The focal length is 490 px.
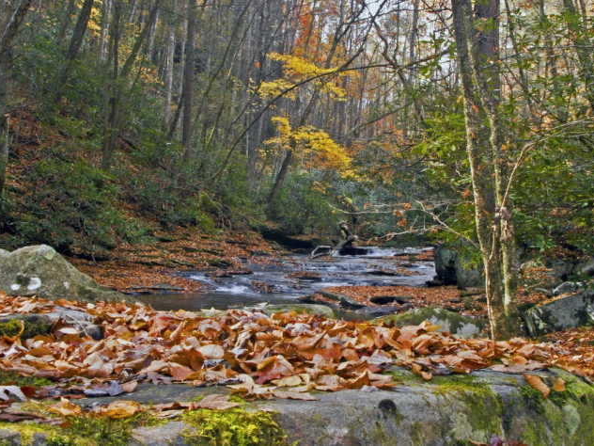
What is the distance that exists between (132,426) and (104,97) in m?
15.7

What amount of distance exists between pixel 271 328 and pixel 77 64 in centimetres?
1632

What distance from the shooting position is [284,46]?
29.9 meters

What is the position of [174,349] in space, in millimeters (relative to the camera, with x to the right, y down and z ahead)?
(-636, 655, 2539)

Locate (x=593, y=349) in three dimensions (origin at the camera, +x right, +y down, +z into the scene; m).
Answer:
(3.60, 1.54, 6.15)

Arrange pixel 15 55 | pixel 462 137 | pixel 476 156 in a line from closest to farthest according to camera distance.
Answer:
pixel 476 156
pixel 462 137
pixel 15 55

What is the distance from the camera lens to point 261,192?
26055 millimetres

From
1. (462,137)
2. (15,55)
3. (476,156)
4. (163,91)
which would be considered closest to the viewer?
(476,156)

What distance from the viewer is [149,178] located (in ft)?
59.2

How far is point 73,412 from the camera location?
5.12 ft

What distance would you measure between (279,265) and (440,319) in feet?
33.8

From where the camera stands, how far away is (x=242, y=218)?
2206cm

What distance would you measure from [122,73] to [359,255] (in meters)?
12.0

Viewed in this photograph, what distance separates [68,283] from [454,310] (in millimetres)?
7389

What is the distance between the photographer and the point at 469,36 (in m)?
5.07

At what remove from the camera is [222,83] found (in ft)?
80.2

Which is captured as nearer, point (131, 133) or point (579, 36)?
point (579, 36)

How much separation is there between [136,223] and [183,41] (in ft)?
59.3

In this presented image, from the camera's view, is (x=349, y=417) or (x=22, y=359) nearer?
(x=349, y=417)

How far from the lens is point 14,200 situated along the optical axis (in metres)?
10.8

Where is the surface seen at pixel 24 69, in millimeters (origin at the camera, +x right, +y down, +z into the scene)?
(-8856, -5001, 15750)

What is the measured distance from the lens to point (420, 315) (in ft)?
22.7

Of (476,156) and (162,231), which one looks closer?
(476,156)
